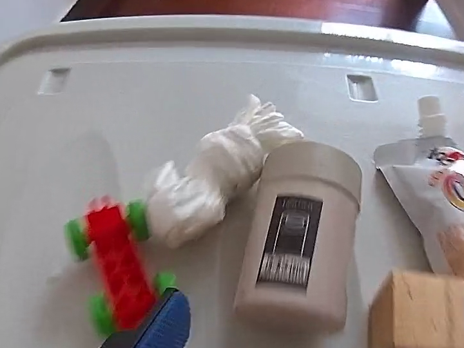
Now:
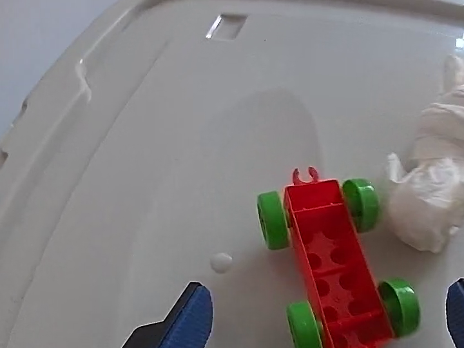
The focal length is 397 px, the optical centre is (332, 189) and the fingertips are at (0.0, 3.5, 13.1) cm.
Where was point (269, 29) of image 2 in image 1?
[89, 79]
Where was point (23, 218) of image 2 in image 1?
out of view
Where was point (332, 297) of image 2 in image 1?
[122, 293]
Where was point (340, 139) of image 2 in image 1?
[132, 168]
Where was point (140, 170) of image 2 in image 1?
out of view
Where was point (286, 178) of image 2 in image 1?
[87, 206]
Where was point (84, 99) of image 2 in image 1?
out of view
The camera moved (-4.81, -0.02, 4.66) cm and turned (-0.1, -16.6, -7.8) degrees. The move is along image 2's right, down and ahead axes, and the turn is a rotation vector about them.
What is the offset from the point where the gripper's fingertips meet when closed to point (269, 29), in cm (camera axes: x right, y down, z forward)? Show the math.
Same point in image 1: (89, 79)
Lens distortion: too large to triangulate
Depth ≈ 21.8 cm
Right of the camera ≈ -3.7 cm
Down from the camera ≈ -9.4 cm
Offset = (right, down, depth) - fingertips = (-3.7, -9.4, 21.8) - (0.0, 3.5, 13.1) = (-3.7, -12.9, 8.7) cm
Between the fingers? no
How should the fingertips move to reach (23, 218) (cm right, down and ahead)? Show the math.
Same point in image 1: out of view, so can't triangulate
Depth ≈ 13.7 cm
Right of the camera ≈ -13.8 cm
Down from the camera ≈ 1.3 cm
Offset = (right, down, depth) - fingertips = (-13.8, 1.3, 13.7) - (0.0, 3.5, 13.1) = (-13.8, -2.2, 0.6) cm
Between the fingers? no
